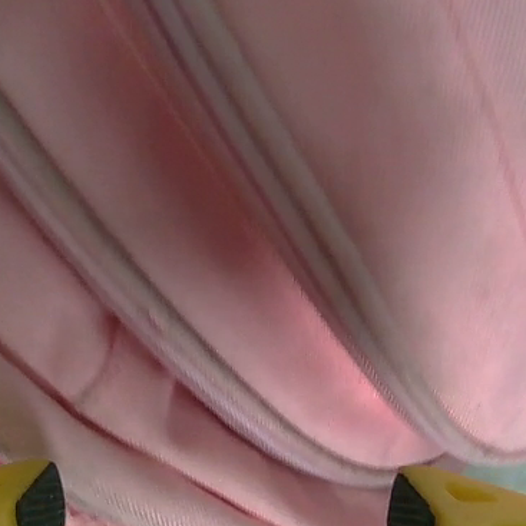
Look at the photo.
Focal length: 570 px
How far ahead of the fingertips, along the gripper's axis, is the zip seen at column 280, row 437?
The zip seen at column 280, row 437 lies ahead of the gripper tips, along the gripper axis, by 32 millimeters.
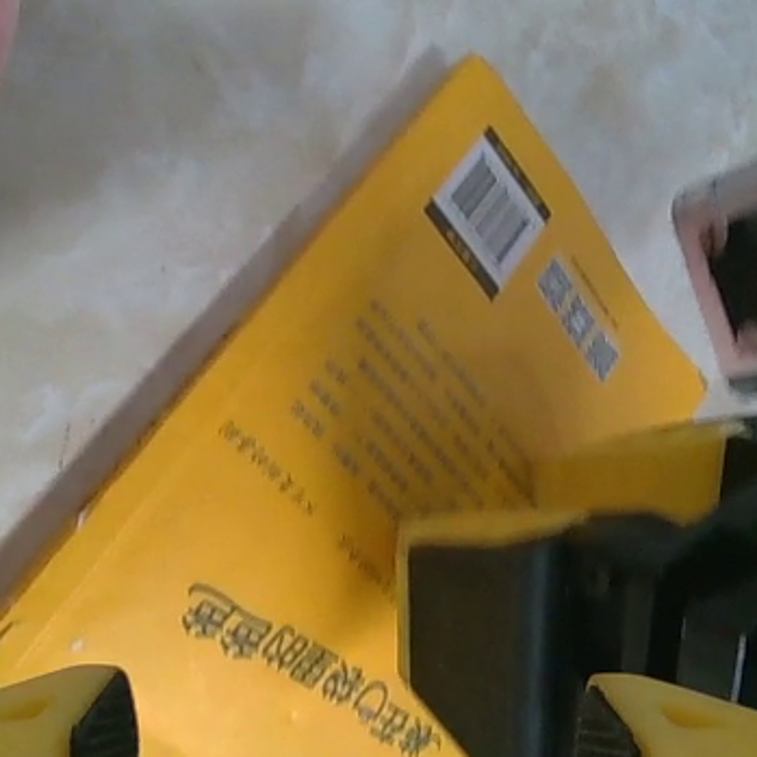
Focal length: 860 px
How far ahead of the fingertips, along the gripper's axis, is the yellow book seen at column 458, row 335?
The yellow book seen at column 458, row 335 lies ahead of the gripper tips, along the gripper axis, by 154 millimeters.
